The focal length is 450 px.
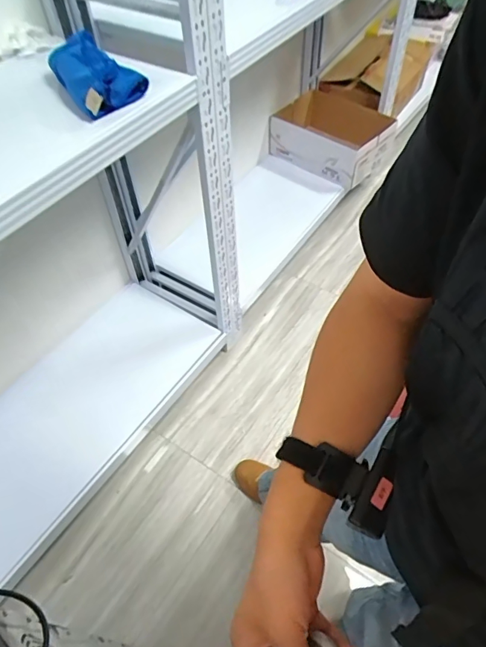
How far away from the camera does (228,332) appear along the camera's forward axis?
1.484 metres

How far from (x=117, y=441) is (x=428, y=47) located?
7.885 ft

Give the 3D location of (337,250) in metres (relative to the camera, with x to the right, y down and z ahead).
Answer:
(0.390, -0.298, 1.863)

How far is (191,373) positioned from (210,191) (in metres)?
0.605

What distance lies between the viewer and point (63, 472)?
140.6cm

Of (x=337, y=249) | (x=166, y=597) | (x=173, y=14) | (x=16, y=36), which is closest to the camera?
(x=173, y=14)

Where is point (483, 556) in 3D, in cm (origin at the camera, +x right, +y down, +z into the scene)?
(16.4, 15.9, 31.0)

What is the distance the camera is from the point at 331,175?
1.883 metres

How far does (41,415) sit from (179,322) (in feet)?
1.618

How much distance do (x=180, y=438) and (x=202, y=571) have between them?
0.364 meters

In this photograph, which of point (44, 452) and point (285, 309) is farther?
point (285, 309)

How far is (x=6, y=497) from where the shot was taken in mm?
1315

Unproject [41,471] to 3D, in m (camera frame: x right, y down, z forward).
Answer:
(-0.609, 0.449, 1.370)

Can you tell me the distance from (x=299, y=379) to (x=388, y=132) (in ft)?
3.620

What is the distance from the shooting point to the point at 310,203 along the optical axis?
184.2 centimetres

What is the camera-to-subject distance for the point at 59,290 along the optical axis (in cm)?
136.7

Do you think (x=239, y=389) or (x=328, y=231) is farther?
(x=328, y=231)

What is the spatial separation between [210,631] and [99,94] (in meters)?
1.162

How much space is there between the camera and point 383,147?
189.2 cm

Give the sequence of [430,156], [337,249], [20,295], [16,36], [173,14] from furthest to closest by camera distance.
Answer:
[337,249], [20,295], [16,36], [173,14], [430,156]

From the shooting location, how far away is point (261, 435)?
135.6cm

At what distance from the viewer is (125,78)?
30.56 inches

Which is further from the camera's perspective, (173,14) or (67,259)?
(67,259)
